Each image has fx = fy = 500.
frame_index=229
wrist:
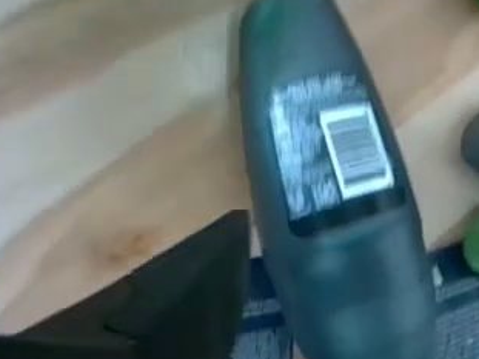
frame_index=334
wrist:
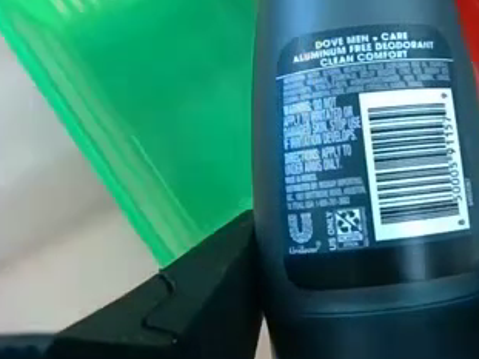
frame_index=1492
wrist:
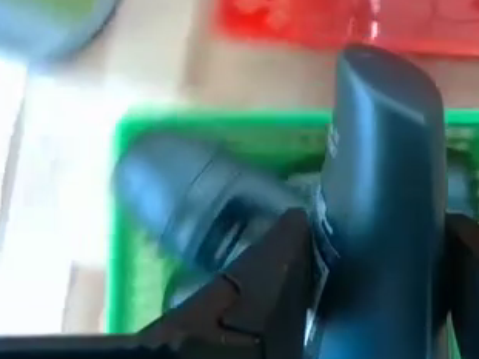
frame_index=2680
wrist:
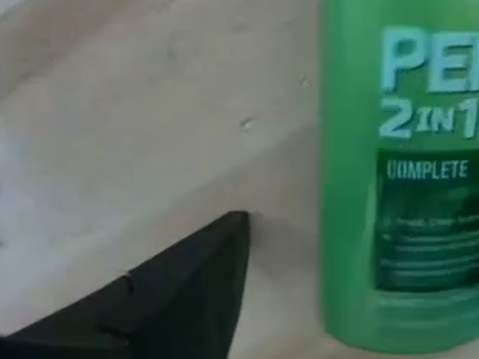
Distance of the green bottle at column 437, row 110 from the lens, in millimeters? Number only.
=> 72
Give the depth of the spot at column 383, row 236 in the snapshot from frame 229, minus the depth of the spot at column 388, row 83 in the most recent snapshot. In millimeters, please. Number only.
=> 50
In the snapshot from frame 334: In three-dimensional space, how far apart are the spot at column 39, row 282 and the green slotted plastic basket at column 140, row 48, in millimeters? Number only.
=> 120
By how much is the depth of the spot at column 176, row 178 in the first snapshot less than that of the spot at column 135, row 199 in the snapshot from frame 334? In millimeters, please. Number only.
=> 57
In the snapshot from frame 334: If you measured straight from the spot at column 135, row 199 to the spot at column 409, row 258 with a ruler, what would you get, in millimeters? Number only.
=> 150
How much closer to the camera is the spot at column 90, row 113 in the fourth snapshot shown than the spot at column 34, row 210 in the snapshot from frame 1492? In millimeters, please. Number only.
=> 189
